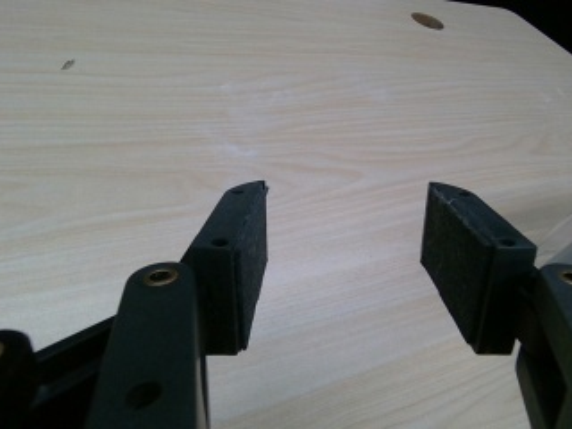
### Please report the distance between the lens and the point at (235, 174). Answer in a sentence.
In camera coordinates, the point at (235, 174) has a depth of 26.6 cm.

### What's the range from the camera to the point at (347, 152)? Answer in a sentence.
As far as I can tell, the point at (347, 152) is 30.3 cm from the camera.

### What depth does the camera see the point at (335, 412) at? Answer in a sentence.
The depth of the point at (335, 412) is 17.8 cm.

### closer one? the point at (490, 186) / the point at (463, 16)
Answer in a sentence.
Of the point at (463, 16) and the point at (490, 186), the one nearer the lens is the point at (490, 186).

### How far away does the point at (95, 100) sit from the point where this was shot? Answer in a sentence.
The z-distance from the camera to the point at (95, 100) is 28.7 cm.

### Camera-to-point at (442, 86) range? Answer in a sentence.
From the viewpoint of this photo, the point at (442, 86) is 41.0 cm away.

